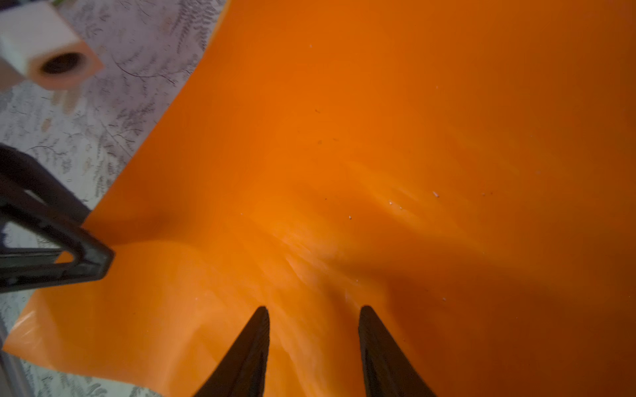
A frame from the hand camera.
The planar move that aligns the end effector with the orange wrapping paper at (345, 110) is 20 millimeters to the right and 70 millimeters up.
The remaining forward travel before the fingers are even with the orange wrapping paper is 73 millimeters.
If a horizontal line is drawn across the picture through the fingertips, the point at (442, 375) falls below it.
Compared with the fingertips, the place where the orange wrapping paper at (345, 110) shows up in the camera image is higher.
